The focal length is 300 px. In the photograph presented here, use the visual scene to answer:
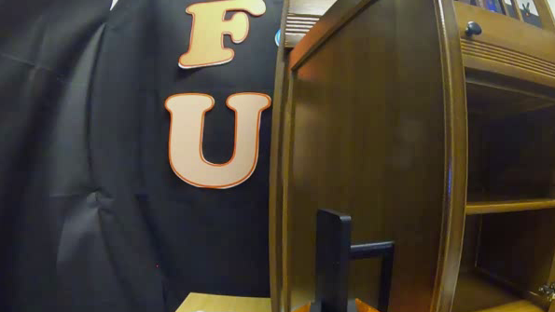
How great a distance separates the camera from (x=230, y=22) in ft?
3.002

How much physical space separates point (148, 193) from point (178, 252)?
23.6cm

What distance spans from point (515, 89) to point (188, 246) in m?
0.966

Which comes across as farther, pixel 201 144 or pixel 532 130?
pixel 201 144

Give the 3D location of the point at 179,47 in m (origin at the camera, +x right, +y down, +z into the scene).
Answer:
(-0.343, -0.416, 0.916)

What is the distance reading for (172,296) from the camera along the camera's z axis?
89.3cm

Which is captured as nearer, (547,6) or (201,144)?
(547,6)

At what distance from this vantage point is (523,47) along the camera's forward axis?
358 millimetres

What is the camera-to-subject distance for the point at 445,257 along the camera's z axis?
0.102m

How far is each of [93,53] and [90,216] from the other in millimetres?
597

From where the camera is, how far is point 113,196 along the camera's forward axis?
2.744 feet

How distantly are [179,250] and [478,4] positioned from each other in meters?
1.211

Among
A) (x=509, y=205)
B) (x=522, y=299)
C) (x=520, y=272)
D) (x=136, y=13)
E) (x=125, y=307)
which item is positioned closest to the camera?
(x=509, y=205)

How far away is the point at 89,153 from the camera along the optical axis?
78.9 cm

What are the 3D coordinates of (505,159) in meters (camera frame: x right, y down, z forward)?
(0.575, 0.005, 0.600)

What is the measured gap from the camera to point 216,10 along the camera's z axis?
926mm

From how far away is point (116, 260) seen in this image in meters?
0.785

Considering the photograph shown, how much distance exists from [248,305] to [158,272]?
36.2 centimetres

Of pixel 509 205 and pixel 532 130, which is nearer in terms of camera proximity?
pixel 509 205

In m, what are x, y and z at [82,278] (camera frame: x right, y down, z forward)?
(-0.585, 0.384, 0.660)

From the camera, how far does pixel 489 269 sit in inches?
24.07

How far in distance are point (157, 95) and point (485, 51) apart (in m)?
0.906

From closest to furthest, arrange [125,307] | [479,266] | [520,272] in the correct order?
[520,272], [479,266], [125,307]
